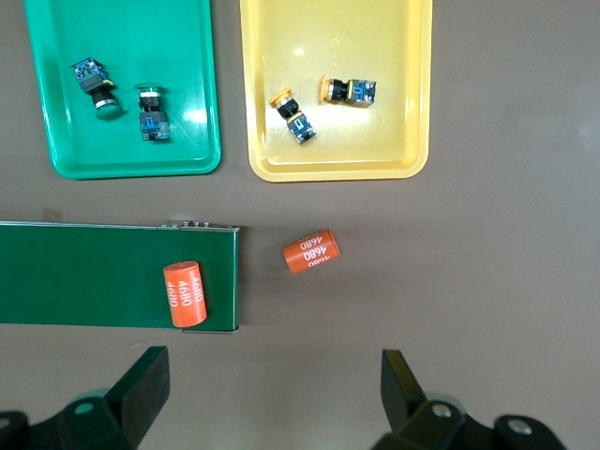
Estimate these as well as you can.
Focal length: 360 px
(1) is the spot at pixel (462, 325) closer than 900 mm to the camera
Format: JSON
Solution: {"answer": true}
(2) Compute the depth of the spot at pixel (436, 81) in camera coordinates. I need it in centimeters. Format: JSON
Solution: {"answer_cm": 53.8}
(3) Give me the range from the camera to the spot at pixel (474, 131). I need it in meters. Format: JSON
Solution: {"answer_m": 0.552}
